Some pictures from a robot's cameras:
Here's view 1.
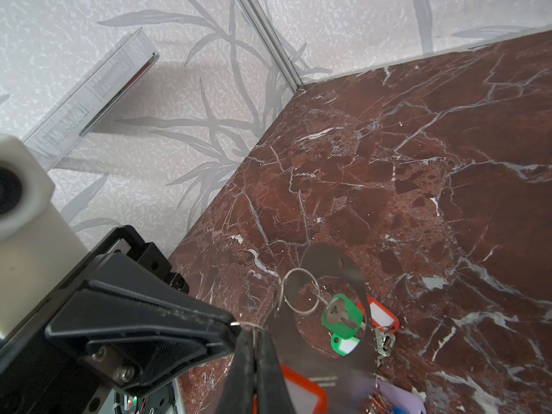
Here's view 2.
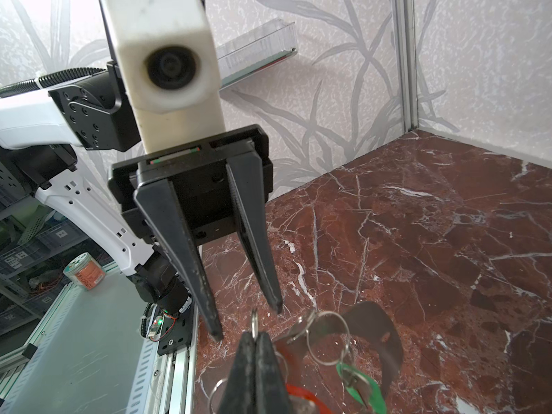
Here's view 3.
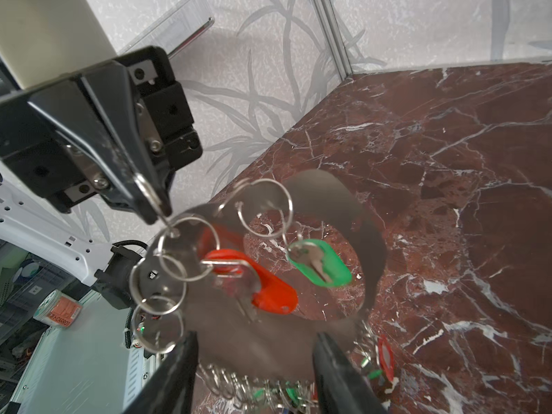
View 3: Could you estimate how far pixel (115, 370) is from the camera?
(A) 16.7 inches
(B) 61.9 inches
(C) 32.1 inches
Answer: A
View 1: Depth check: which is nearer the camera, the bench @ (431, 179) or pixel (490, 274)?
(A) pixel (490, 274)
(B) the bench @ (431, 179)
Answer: A
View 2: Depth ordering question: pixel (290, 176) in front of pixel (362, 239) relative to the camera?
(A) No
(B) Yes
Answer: A
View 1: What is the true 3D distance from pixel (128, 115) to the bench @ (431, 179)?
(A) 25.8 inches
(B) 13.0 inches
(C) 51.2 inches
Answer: A
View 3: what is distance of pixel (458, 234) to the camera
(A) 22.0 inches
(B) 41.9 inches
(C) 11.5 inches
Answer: C
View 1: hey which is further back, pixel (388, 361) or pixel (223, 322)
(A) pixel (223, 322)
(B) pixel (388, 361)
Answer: B
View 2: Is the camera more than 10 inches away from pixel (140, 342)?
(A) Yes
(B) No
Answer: A
